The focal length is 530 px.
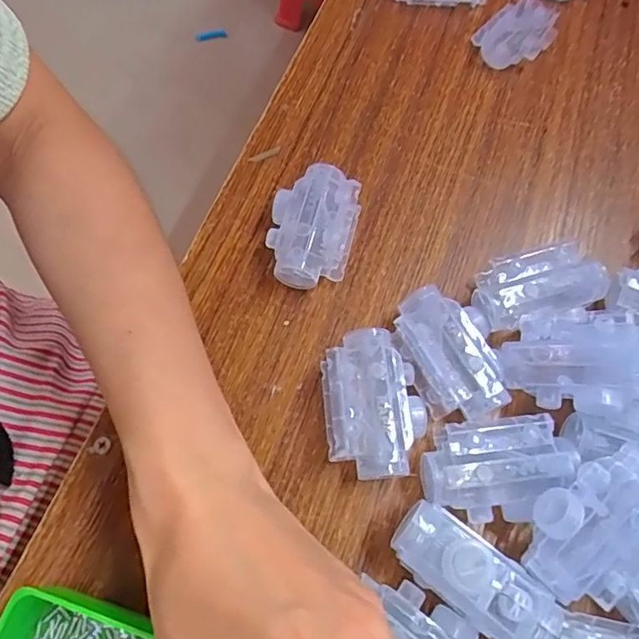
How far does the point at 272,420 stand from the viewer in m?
0.272

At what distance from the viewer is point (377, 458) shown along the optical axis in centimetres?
24.1

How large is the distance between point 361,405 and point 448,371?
46 mm

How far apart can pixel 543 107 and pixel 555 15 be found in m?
0.076

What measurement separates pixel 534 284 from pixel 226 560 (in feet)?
0.636

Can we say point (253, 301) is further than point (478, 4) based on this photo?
No

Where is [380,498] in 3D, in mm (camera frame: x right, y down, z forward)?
(30, 87, 261)

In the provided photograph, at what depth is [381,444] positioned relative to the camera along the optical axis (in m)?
0.242

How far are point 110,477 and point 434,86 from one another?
30.5 cm

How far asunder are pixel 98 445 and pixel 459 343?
0.184m

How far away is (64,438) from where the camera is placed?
0.350 m

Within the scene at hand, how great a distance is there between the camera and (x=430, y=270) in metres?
0.304

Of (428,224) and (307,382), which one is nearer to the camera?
(307,382)

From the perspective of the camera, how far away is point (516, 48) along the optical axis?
0.358 meters

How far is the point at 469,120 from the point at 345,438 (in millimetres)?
226

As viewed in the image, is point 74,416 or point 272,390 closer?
point 272,390

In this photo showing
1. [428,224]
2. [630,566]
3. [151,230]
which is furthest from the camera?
[428,224]

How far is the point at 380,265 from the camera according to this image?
0.304 metres

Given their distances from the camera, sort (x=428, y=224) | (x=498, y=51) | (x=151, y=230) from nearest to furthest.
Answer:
1. (x=151, y=230)
2. (x=428, y=224)
3. (x=498, y=51)

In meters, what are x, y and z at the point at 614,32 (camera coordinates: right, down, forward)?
(0.212, -0.206, 0.371)

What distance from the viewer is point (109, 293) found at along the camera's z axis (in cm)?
23.2

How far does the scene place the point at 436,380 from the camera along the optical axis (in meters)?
0.257

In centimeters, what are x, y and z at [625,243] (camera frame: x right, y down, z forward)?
(18.2, -4.5, 31.1)
